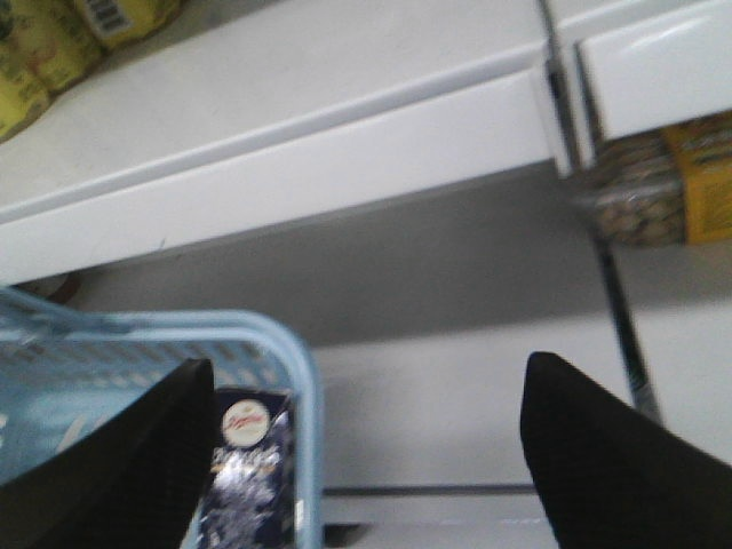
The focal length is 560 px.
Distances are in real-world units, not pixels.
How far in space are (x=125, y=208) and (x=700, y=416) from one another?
363 mm

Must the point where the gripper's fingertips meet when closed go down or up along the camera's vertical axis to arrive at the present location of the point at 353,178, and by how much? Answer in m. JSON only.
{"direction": "up", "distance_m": 0.057}

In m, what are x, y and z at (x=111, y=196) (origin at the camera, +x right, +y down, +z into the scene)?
(-0.103, -0.024, 0.232)

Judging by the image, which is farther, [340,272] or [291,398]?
[340,272]

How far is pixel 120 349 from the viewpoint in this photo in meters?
0.37

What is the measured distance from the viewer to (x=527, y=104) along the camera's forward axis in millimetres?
173

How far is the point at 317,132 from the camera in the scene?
195 mm

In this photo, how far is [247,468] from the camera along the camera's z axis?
0.958 feet

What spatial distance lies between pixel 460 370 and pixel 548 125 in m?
0.32

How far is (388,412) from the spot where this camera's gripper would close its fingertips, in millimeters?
355

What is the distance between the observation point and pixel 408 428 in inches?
17.47

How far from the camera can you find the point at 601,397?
0.10 m

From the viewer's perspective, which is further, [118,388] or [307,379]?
[118,388]

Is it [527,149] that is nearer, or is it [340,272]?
[527,149]

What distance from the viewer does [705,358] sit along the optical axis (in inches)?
15.48

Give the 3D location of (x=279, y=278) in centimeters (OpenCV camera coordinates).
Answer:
(-9.8, 2.6, 64.8)

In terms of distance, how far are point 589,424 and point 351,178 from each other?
13.0cm

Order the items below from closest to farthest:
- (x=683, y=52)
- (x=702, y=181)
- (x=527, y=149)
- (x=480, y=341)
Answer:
(x=683, y=52), (x=527, y=149), (x=702, y=181), (x=480, y=341)

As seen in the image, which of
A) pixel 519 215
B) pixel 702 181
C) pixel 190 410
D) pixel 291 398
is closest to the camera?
pixel 190 410

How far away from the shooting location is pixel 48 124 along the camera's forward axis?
1.042 feet

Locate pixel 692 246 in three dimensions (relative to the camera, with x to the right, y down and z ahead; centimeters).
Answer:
(26.2, -0.8, 45.7)

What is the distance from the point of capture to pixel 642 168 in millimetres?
419

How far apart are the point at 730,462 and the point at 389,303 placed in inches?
11.65

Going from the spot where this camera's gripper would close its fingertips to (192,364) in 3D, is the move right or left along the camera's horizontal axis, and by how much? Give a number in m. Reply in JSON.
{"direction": "left", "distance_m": 0.034}

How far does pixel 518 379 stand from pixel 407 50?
1.010 ft

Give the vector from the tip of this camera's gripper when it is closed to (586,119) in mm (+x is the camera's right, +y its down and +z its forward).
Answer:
(65, -70, 47)

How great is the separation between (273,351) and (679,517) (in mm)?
271
